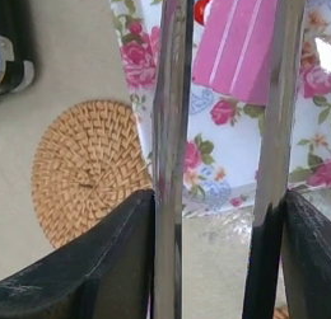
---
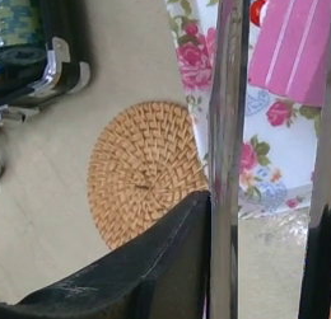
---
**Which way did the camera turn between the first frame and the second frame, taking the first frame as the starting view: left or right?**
Left

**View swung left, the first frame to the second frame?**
Yes

